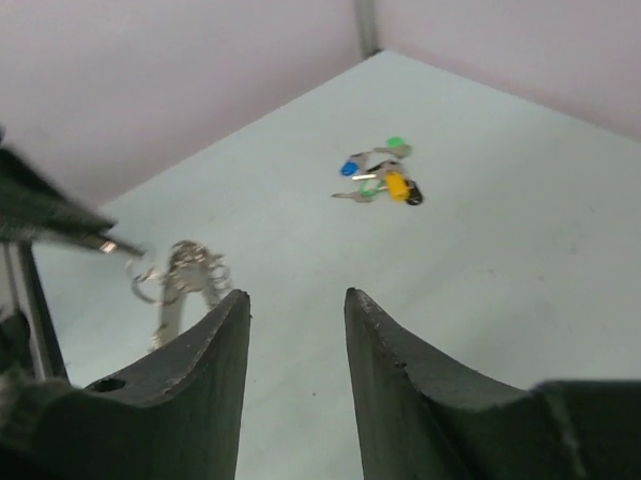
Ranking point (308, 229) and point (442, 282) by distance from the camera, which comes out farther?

Point (308, 229) is the farther one.

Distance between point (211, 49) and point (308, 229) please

Roughly 38.4 centimeters in a straight line.

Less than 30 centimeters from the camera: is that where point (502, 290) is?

Nope

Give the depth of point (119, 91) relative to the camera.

Maybe 70.5 centimeters.

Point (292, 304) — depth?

Depth: 50.5 centimeters.

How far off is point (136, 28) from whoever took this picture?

About 67.2 centimeters from the camera.

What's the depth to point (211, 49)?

That's 75.3 centimeters.

